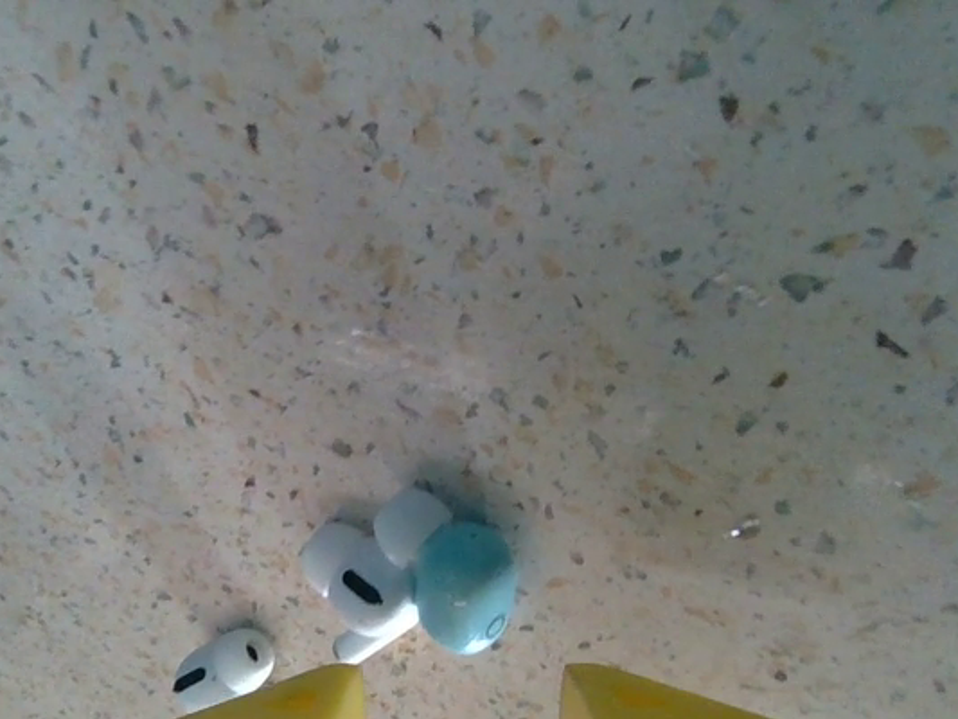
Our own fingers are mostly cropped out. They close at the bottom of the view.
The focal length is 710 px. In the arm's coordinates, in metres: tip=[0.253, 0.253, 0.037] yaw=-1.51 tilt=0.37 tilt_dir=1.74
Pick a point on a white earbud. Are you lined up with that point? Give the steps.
White earbud: at (227, 665)
Where the gripper would land: (500, 618)
Error right in the image ≈ -0.059 m
Error up in the image ≈ -0.034 m
Image right, in the arm's axes = (cos(yaw), sin(yaw)) = (cos(-1.51), sin(-1.51)) = (0.061, -0.998)
Image up, in the arm's axes = (-sin(yaw), cos(yaw)) = (0.998, 0.061)
Move = error right * image right + error up * image up = -0.059 * (0.061, -0.998) + (-0.034) * (0.998, 0.061) = (-0.038, 0.057) m
Goal = tip + move = (0.253, 0.253) + (-0.038, 0.057) = (0.215, 0.310) m
Length of the move = sqrt((-0.038)^2 + 0.057^2) = 0.069 m
Lined up (within 0.02 m)? 0.069 >= 0.02, so no
